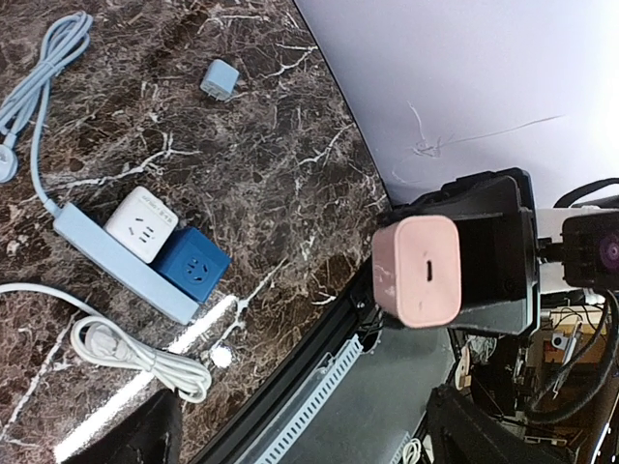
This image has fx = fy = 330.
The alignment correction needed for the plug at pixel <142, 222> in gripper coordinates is 15.6 cm to the left and 2.3 cm down.
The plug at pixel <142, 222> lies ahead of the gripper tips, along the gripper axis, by 20.9 cm.
